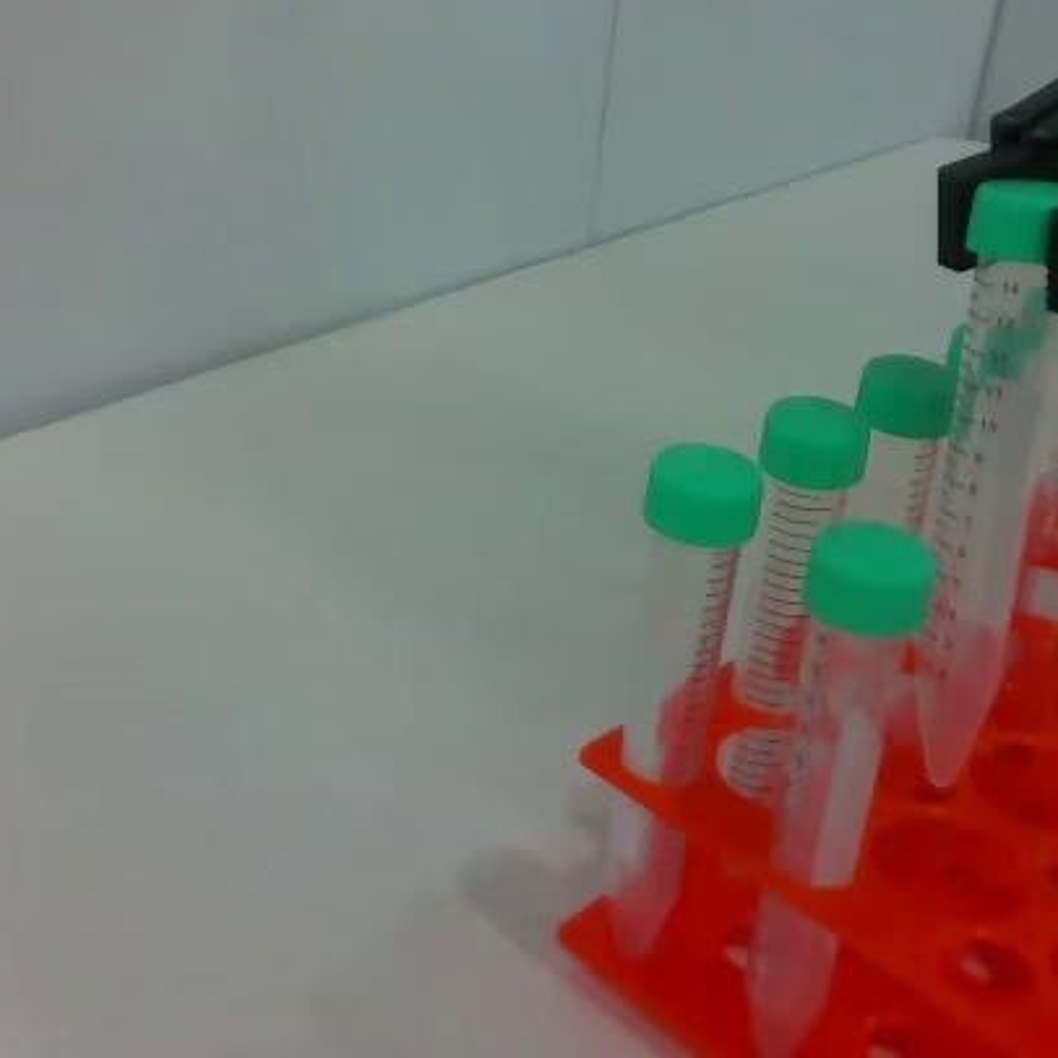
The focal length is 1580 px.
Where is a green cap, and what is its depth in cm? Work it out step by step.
Location: (869, 587)
Edges: (808, 567), (934, 588)
Apparent span = sqrt((934 - 808)**2 + (588 - 567)**2) = 128 px
Real span ~ 2.0 cm
Distance from the camera = focal length * real span / apparent span = 1580 * 2.0 / 128 = 24.7 cm
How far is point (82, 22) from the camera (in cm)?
48.2
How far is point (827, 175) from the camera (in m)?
0.884
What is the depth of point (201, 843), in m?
0.353
